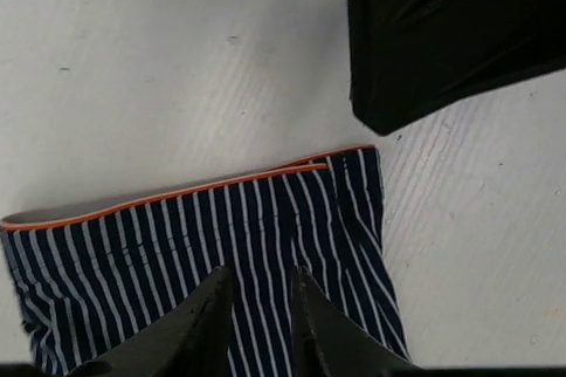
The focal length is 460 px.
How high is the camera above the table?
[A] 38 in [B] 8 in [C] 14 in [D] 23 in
[B]
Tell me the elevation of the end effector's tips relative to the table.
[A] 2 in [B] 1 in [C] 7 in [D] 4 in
[A]
